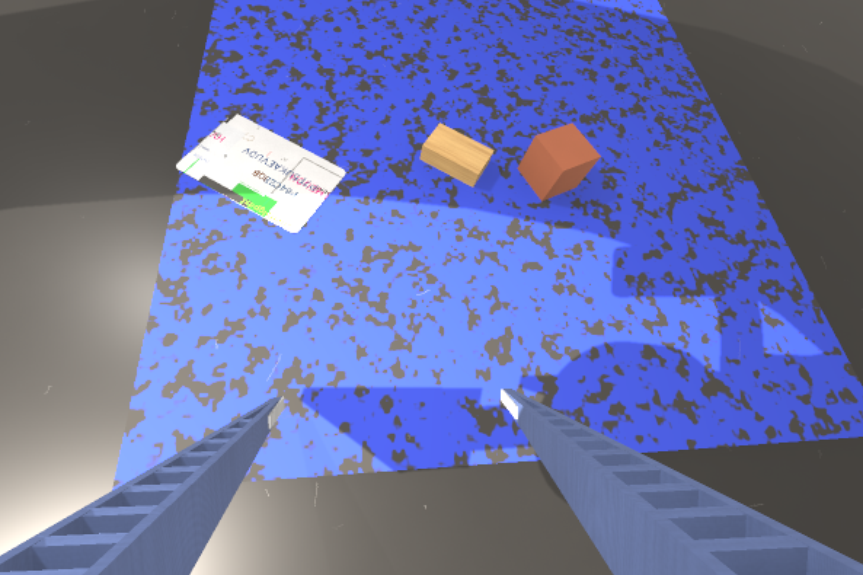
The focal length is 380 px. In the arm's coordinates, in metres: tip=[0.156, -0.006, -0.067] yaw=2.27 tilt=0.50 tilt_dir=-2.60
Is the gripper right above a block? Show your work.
Block: at (456, 155)
Where the gripper would land: (390, 403)
Offset right in the picture ≈ 0.044 m
Offset up in the picture ≈ 0.145 m
Picture right, in the arm's axes = (cos(yaw), sin(yaw)) = (cos(2.27), sin(2.27)) = (-0.644, 0.765)
Picture up, in the arm's axes = (-sin(yaw), cos(yaw)) = (-0.765, -0.644)
Move = offset right · picture right + offset up · picture up = 0.044 · (-0.644, 0.765) + 0.145 · (-0.765, -0.644) = (-0.139, -0.060) m
Goal = tip + move = (0.156, -0.006) + (-0.139, -0.060) = (0.017, -0.066) m
Length of the move = √((-0.139)² + (-0.060)²) = 0.151 m
Lined up (within 0.02 m)? 0.151 ≥ 0.02, so no
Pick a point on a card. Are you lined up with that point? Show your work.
Card: at (262, 172)
Where the gripper would land: (390, 403)
Offset right in the picture ≈ -0.074 m
Offset up in the picture ≈ 0.136 m
Picture right, in the arm's axes = (cos(yaw), sin(yaw)) = (cos(2.27), sin(2.27)) = (-0.644, 0.765)
Picture up, in the arm's axes = (-sin(yaw), cos(yaw)) = (-0.765, -0.644)
Move = offset right · picture right + offset up · picture up = -0.074 · (-0.644, 0.765) + 0.136 · (-0.765, -0.644) = (-0.056, -0.144) m
Goal = tip + move = (0.156, -0.006) + (-0.056, -0.144) = (0.100, -0.150) m
Length of the move = √((-0.056)² + (-0.144)²) = 0.155 m
Lined up (within 0.02 m)? 0.155 ≥ 0.02, so no
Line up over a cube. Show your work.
Cube: at (558, 160)
Where the gripper would land: (390, 403)
Offset right in the picture ≈ 0.098 m
Offset up in the picture ≈ 0.129 m
Picture right, in the arm's axes = (cos(yaw), sin(yaw)) = (cos(2.27), sin(2.27)) = (-0.644, 0.765)
Picture up, in the arm's axes = (-sin(yaw), cos(yaw)) = (-0.765, -0.644)
Move = offset right · picture right + offset up · picture up = 0.098 · (-0.644, 0.765) + 0.129 · (-0.765, -0.644) = (-0.162, -0.008) m
Goal = tip + move = (0.156, -0.006) + (-0.162, -0.008) = (-0.006, -0.014) m
Length of the move = √((-0.162)² + (-0.008)²) = 0.162 m
Already lined up (within 0.02 m)? 0.162 ≥ 0.02, so no
